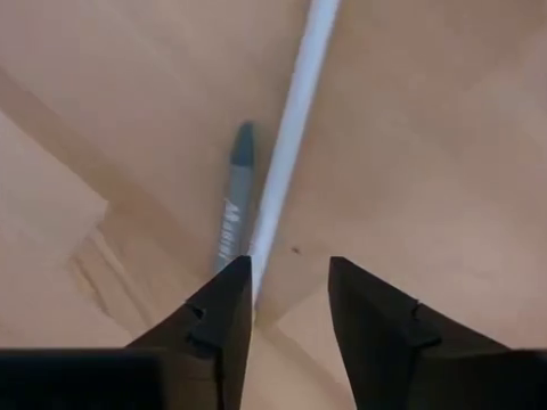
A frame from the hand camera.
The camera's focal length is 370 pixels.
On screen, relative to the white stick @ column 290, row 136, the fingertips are lower.
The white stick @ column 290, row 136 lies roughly 0.043 m from the fingertips.
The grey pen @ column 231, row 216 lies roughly 0.036 m from the fingertips.
